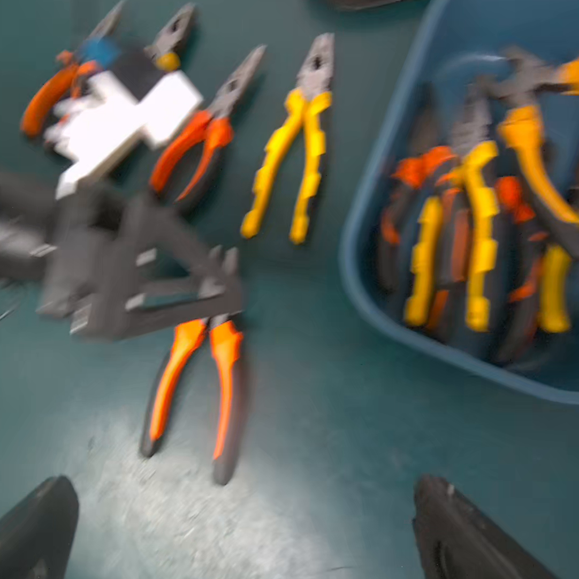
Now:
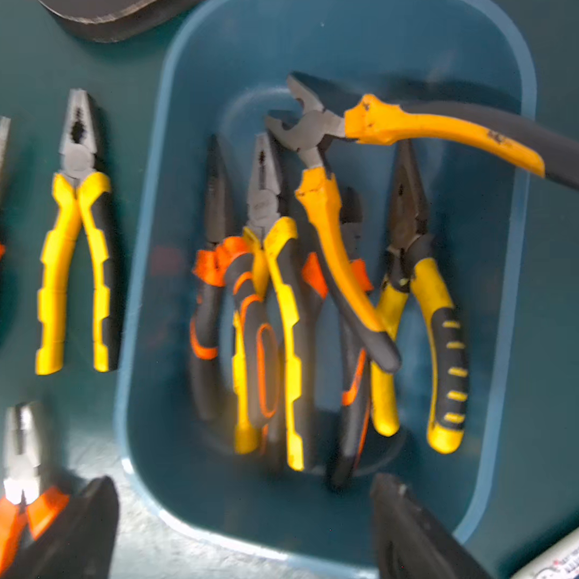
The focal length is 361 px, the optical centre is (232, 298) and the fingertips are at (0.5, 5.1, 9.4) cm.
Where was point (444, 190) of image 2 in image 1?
out of view
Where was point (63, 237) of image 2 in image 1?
[288, 134]
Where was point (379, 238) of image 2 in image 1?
[565, 179]
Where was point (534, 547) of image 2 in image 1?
out of view
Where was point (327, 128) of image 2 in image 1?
[542, 78]
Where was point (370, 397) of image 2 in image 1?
[542, 295]
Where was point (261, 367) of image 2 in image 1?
[458, 242]
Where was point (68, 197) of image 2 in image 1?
[300, 106]
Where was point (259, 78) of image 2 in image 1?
[480, 44]
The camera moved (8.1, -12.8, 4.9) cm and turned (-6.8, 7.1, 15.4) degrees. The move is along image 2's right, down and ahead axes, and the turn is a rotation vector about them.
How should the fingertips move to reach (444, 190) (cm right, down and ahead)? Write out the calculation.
Match in image 1: out of view, so can't triangulate
Depth by eye ≈ 20.9 cm
Right of the camera ≈ 12.2 cm
Down from the camera ≈ -5.8 cm
Offset = (right, down, depth) - fingertips = (12.2, -5.8, 20.9) - (0.5, 5.1, 9.4) = (11.7, -10.9, 11.5) cm
Between the fingers? no
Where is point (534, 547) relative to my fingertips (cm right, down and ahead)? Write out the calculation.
Match in image 1: out of view, so can't triangulate
Depth by eye ≈ 20.2 cm
Right of the camera ≈ 16.9 cm
Down from the camera ≈ 13.1 cm
Offset = (right, down, depth) - fingertips = (16.9, 13.1, 20.2) - (0.5, 5.1, 9.4) = (16.4, 8.0, 10.8) cm
Between the fingers? no
